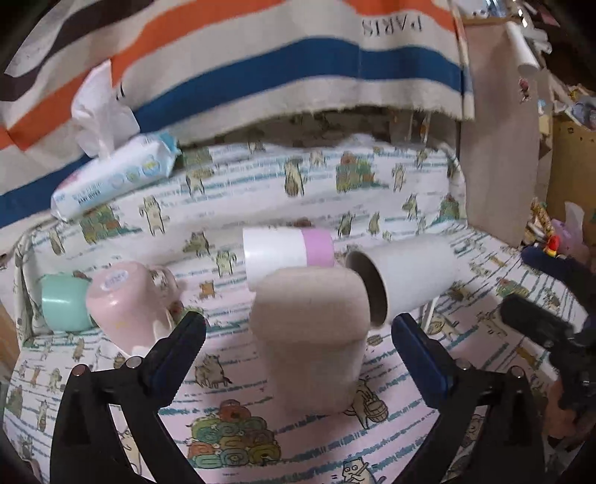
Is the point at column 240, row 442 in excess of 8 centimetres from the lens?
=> yes
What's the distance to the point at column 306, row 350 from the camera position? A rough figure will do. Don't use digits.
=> ten centimetres
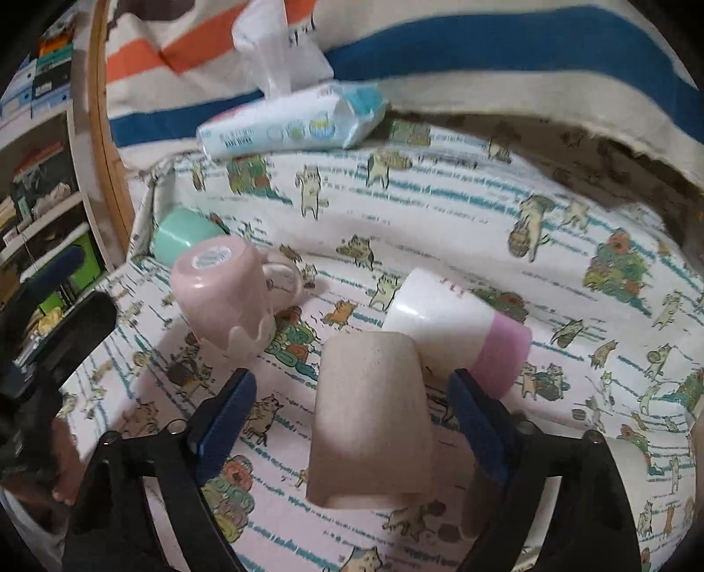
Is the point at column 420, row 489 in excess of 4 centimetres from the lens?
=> yes
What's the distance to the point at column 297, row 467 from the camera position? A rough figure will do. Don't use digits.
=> sixteen centimetres
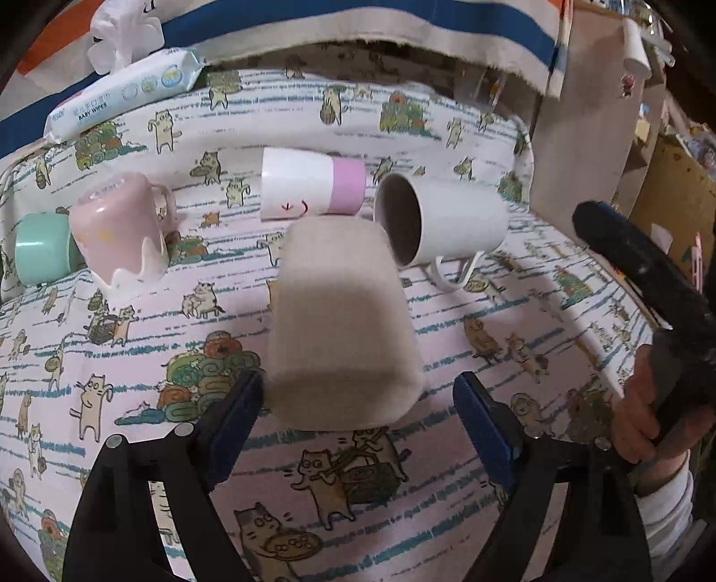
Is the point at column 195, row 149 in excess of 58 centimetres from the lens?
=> no
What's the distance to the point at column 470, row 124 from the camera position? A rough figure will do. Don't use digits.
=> thirty-four centimetres
